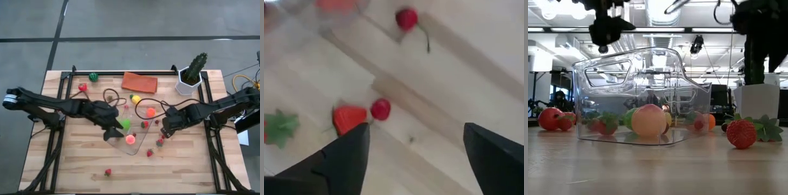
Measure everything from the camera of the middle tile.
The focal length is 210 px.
**Question:** Please work out how wide the cherry @ (x=380, y=108) is. Report lengths in cm. No need to be exact.
**Answer:** Roughly 2 cm.

**Question:** Camera-to-strawberry @ (x=349, y=117) range? Report lengths in cm. No need to be exact.
**Answer:** Roughly 22 cm.

**Question:** Measure the straight-line distance from the cherry @ (x=380, y=108) to the strawberry @ (x=349, y=117). Report lengths in cm. No need to be exact.
**Answer:** Roughly 3 cm.

